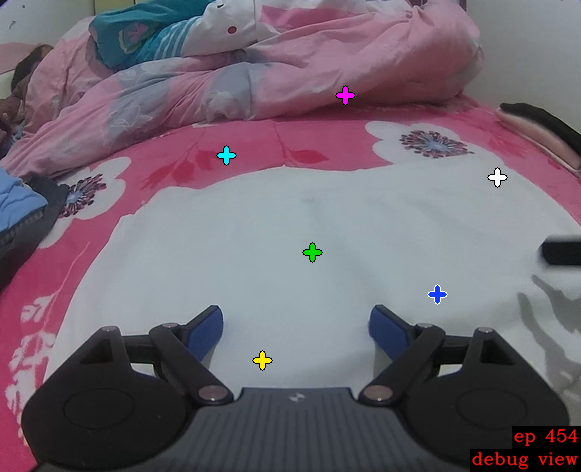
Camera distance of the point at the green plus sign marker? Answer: About 210 mm from the camera.
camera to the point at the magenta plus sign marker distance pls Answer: The point at the magenta plus sign marker sits about 478 mm away.
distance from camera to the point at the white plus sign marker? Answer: Depth: 289 mm.
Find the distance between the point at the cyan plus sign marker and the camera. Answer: Around 405 mm.
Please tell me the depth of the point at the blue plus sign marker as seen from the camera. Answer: About 171 mm from the camera.
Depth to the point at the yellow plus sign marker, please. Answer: Its depth is about 143 mm.
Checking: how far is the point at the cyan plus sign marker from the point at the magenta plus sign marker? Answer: Roughly 256 mm.
